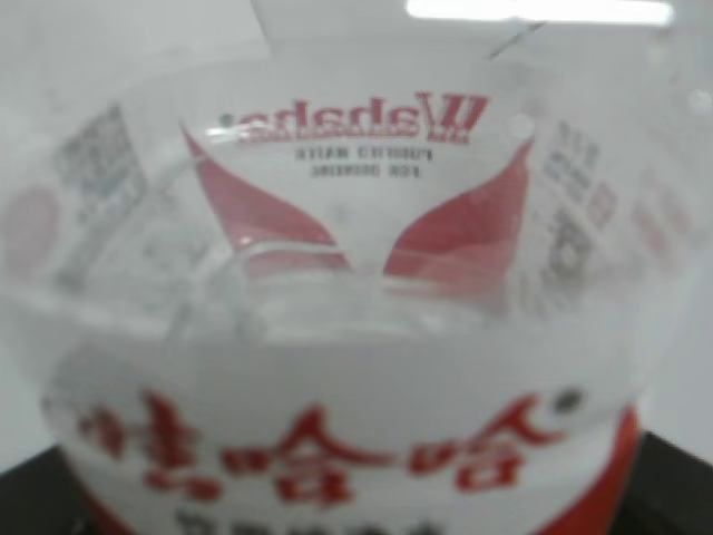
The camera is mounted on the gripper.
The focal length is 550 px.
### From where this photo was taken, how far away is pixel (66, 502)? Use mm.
62 millimetres

